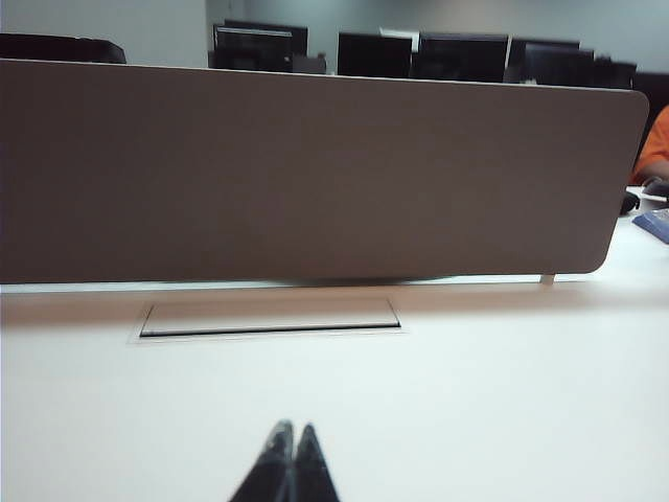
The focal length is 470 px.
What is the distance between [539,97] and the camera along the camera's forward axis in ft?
2.42

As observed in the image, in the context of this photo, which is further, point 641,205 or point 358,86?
point 641,205

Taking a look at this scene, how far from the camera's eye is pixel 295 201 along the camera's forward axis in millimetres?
745

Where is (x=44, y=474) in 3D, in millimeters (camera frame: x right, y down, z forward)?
(-281, 209, 446)

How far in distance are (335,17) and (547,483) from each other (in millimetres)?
4151

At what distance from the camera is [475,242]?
2.697 feet

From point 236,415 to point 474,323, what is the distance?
1.293 ft

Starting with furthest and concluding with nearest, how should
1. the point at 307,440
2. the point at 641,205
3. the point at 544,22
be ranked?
the point at 544,22
the point at 641,205
the point at 307,440

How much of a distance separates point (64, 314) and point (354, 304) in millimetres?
440

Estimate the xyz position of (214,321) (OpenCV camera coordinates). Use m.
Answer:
(-0.193, 0.104, 0.712)

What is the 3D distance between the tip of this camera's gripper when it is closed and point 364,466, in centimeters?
41.9

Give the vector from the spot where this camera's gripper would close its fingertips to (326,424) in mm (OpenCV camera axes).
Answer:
(-9, 152, 432)

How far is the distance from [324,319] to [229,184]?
252 mm

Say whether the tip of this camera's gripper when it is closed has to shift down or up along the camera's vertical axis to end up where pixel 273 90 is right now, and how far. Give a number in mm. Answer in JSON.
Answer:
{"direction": "up", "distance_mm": 267}

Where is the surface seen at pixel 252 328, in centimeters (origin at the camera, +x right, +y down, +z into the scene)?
(-13.4, 11.3, 69.9)

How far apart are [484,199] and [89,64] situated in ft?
2.01

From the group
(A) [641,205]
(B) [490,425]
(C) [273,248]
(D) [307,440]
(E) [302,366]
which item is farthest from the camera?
(A) [641,205]

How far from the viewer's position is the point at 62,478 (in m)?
0.44

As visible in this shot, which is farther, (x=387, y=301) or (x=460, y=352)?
(x=387, y=301)

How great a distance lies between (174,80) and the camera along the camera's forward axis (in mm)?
650

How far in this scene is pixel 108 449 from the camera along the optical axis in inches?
18.88

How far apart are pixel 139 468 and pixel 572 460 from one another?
437 mm

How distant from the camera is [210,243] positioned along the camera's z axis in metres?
0.75

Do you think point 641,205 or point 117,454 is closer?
point 117,454

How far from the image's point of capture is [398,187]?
0.76 meters

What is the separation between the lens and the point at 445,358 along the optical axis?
655mm

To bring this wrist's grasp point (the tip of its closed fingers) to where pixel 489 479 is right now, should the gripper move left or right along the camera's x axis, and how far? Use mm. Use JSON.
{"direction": "right", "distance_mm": 153}
